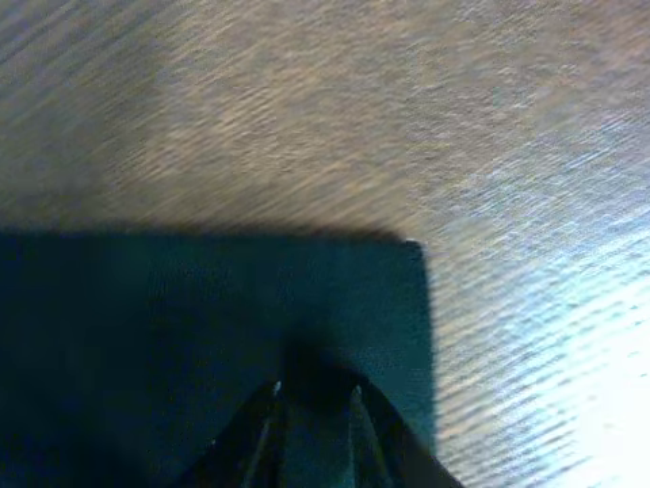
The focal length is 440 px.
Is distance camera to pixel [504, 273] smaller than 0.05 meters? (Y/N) N
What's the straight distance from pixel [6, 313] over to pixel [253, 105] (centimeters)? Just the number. 8.7
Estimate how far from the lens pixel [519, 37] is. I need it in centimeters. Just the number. 10.0
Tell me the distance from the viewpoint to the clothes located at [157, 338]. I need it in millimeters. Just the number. 110
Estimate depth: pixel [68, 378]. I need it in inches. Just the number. 4.5
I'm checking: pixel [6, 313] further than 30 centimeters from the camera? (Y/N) N
